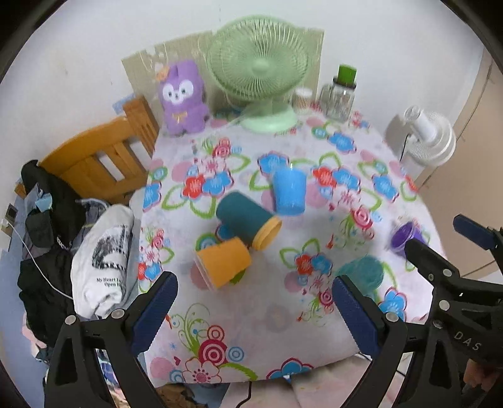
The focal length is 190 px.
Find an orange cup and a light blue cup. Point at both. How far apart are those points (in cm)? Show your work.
Orange cup: at (223, 264), depth ≈ 28.0 cm
Light blue cup: at (289, 191), depth ≈ 33.7 cm
Gap in the image plane ≈ 15.8 cm
Depth gap = 33.7 − 28.0 = 5.7 cm
Straight-line distance = √(gap in the image plane² + depth gap²) = √(15.8² + 5.7²) = 16.8 cm
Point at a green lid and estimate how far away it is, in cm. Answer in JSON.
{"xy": [347, 75], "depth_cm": 37.9}
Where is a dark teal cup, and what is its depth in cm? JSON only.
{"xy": [244, 221], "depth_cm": 31.9}
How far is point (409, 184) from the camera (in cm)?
40.1
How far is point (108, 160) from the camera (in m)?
0.59
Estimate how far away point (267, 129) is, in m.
0.49
